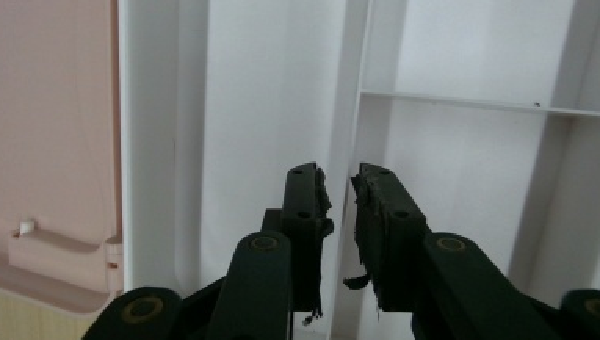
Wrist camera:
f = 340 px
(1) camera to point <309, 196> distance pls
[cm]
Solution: 8.4 cm
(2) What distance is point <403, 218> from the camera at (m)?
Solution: 0.073 m
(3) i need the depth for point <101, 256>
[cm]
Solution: 16.8 cm
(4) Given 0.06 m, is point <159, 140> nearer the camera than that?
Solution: no
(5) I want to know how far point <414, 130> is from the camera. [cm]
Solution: 13.5 cm
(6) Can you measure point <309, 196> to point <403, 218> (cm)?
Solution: 2.3 cm
